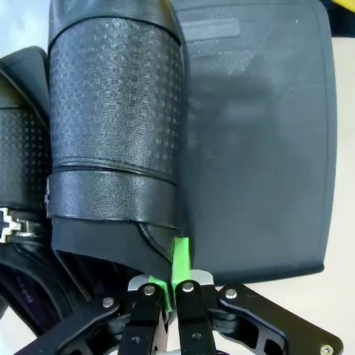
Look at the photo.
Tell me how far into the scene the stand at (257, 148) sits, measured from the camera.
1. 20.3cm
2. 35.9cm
1
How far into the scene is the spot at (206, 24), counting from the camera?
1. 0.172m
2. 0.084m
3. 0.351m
1
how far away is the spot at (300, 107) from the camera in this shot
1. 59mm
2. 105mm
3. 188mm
3
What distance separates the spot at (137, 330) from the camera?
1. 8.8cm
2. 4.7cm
1
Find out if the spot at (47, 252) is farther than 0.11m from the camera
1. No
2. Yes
2
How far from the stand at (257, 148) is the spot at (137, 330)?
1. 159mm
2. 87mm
1
